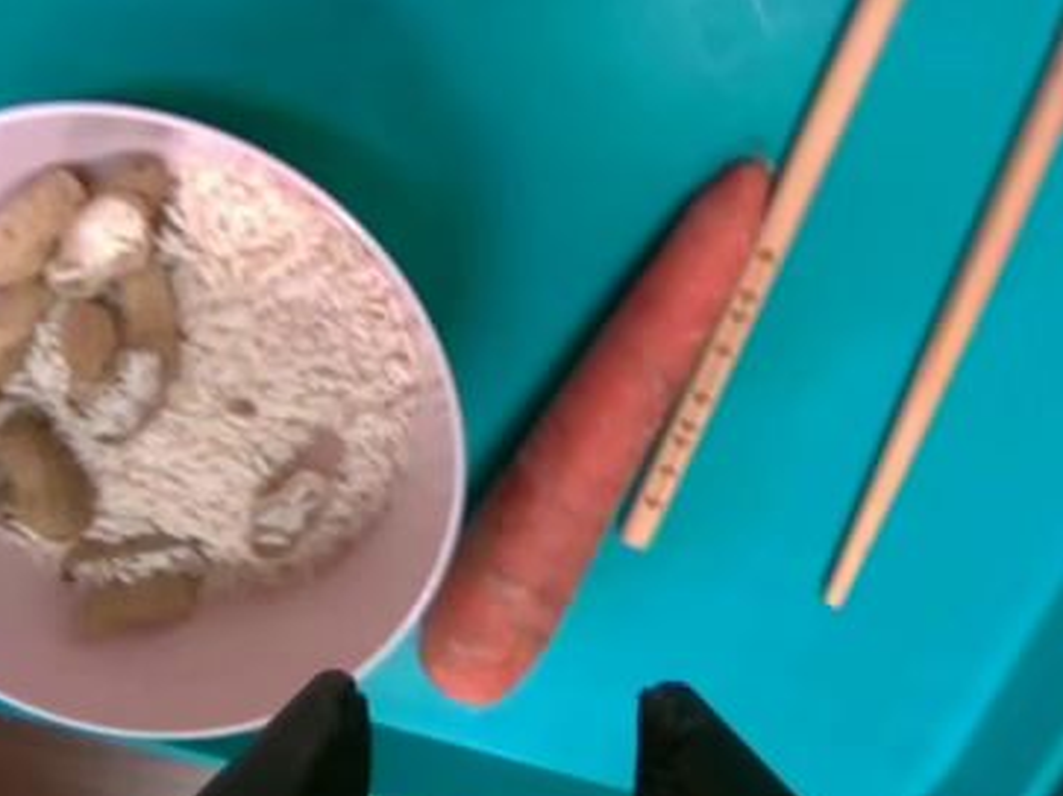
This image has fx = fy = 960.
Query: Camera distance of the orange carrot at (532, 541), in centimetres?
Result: The camera is 19.6 centimetres from the orange carrot at (532, 541).
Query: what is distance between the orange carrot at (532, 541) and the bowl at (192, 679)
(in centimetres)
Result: About 7.5 centimetres, straight-line.
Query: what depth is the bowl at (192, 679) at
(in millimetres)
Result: Around 193 millimetres.
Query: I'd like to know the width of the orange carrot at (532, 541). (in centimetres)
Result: Just about 2.1 centimetres.
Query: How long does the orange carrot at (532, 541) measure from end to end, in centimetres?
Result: I'd say 12.5 centimetres.
